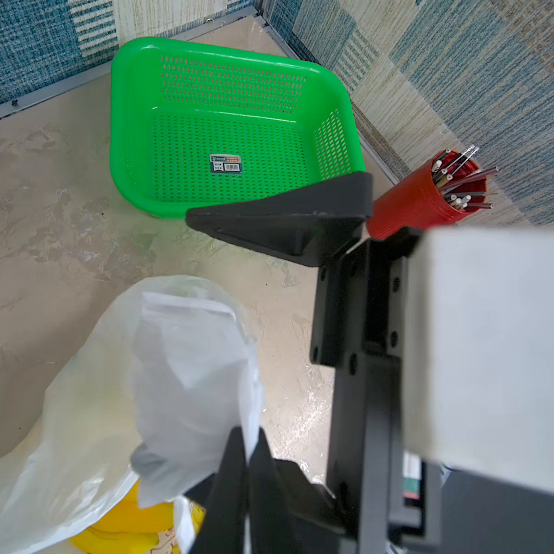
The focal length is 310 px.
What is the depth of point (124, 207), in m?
0.476
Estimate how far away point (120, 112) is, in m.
0.413
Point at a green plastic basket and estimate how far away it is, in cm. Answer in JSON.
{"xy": [234, 125], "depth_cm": 56.7}
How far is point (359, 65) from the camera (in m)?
0.640
